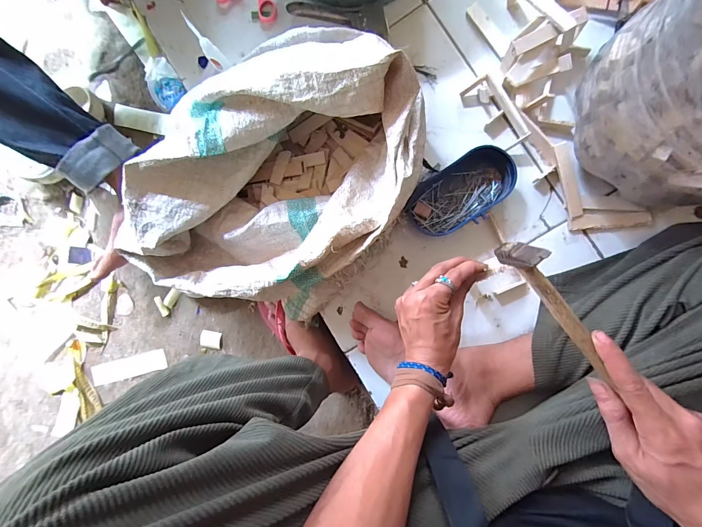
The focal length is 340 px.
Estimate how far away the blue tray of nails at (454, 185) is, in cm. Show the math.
Opposite edges: (412, 223), (513, 161)
True span ≈ 17.4 cm
Apparent span = √((513 − 412)² + (223 − 161)²) = 119 px
Distance from the camera = focal length × true span / apparent span = 340 × 17.4 / 119 = 49.7 cm
